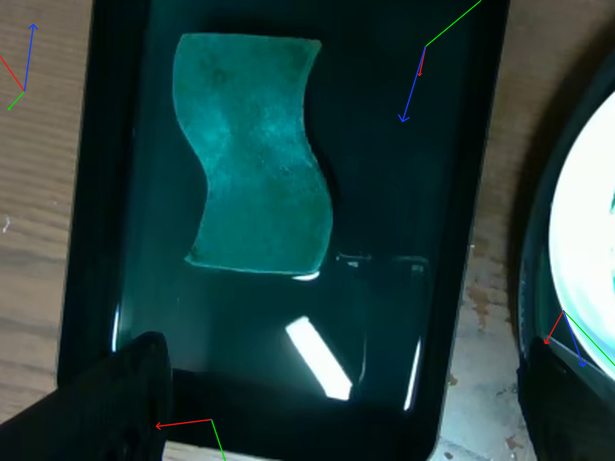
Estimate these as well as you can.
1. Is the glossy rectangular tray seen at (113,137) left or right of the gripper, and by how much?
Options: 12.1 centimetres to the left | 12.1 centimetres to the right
12.1 centimetres to the left
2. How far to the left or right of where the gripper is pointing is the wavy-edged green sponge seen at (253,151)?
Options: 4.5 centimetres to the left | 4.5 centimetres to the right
4.5 centimetres to the left
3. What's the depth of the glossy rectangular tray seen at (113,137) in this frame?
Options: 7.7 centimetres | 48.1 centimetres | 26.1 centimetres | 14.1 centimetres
26.1 centimetres
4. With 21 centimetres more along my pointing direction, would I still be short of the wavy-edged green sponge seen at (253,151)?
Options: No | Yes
No
